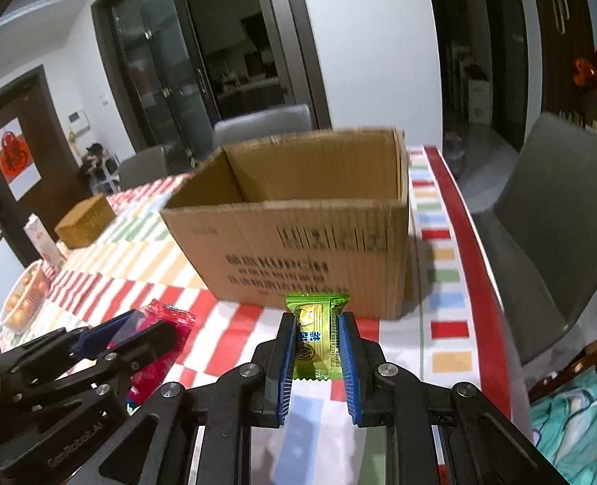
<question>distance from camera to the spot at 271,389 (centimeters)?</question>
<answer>~6.9cm</answer>
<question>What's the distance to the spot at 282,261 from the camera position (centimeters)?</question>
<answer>~22.8cm</answer>
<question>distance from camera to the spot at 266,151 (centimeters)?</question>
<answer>~31.9cm</answer>
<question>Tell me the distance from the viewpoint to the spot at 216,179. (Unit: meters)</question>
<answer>~0.327m</answer>
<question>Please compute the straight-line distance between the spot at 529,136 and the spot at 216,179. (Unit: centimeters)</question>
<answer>~72.2cm</answer>
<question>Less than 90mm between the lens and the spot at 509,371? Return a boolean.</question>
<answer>False</answer>
